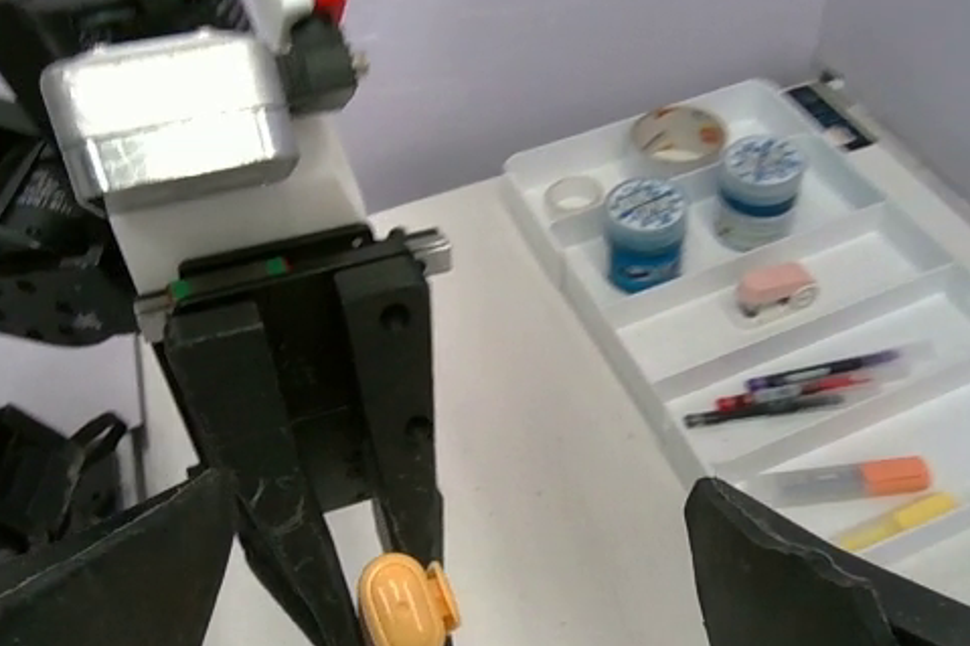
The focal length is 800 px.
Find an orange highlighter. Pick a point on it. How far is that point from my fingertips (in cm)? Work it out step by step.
Where the fingertips would meet: at (458, 495), depth ≈ 14.9 cm
Orange highlighter: at (885, 476), depth ≈ 51.4 cm
Ahead = object depth - fingertip depth = 51.4 - 14.9 = 36.5 cm
Right of the fingertips ≈ 26.3 cm
Down from the fingertips ≈ 2.9 cm
Straight-line distance = √(ahead² + right² + down²) = √(36.5² + 26.3² + 2.9²) = 45.1 cm
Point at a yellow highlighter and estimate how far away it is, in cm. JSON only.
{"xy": [934, 505], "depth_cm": 50.1}
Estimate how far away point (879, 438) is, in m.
0.549
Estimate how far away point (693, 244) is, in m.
0.672
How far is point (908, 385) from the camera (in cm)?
55.3
